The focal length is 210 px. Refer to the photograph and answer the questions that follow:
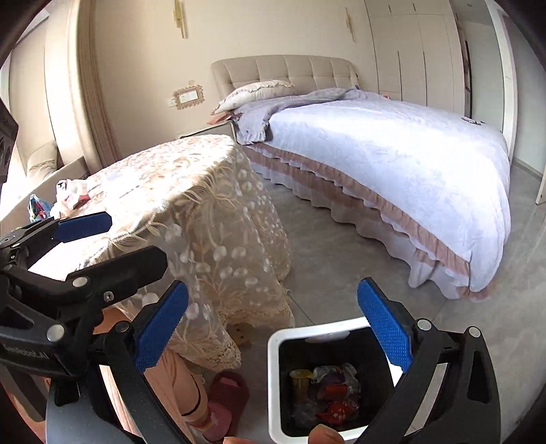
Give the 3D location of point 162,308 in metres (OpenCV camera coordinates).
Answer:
(-0.049, 0.037, 0.079)

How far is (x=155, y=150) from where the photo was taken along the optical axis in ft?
1.88

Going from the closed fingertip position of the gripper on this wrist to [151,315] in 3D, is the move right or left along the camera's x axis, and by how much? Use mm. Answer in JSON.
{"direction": "left", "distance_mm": 52}

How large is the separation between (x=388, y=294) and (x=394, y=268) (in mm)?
119

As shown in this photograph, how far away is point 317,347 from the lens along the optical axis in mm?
343

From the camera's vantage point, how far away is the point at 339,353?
372 millimetres

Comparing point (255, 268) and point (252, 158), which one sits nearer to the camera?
point (255, 268)

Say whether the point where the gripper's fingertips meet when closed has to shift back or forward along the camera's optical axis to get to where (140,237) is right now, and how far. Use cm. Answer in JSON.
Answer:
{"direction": "forward", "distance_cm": 4.9}

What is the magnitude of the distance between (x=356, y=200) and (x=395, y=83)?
2891 mm

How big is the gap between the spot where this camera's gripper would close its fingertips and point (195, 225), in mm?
155

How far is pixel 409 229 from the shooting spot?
0.54 m

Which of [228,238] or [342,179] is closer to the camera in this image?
[228,238]

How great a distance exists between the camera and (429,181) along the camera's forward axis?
1.463 ft

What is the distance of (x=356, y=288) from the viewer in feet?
2.21

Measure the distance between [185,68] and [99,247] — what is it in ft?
6.50

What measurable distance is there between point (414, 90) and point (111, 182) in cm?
341.7

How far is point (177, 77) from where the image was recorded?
1389 mm

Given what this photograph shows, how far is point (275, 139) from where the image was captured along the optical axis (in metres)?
1.14

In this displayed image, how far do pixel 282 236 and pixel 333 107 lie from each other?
853mm

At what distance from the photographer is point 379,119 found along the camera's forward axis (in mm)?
670

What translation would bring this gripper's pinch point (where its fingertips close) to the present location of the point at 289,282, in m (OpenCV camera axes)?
(0.060, 0.175, 0.629)

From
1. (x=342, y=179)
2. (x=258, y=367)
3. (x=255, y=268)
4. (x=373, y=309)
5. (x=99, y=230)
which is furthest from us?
(x=342, y=179)

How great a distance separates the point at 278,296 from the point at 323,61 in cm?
259.7

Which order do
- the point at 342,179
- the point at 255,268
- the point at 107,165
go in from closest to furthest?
the point at 255,268, the point at 342,179, the point at 107,165

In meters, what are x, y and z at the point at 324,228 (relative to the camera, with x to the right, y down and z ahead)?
(0.239, 0.017, 0.962)

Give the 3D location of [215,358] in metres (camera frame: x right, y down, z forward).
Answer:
(-0.097, 0.224, 0.292)
